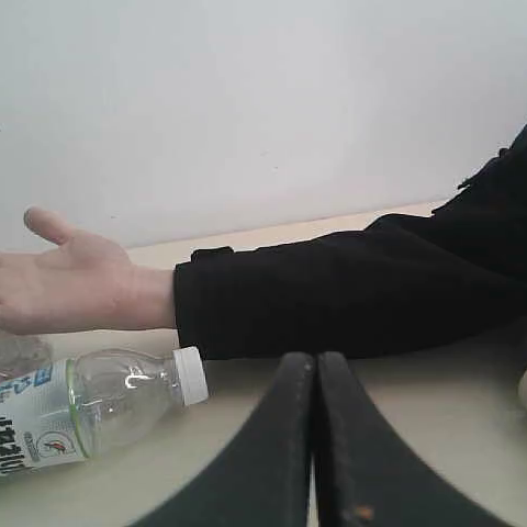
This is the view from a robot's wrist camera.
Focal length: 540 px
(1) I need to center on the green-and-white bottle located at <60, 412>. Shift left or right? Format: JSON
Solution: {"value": "left"}
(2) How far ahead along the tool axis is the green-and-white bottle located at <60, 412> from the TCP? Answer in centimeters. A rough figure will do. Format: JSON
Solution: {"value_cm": 19}
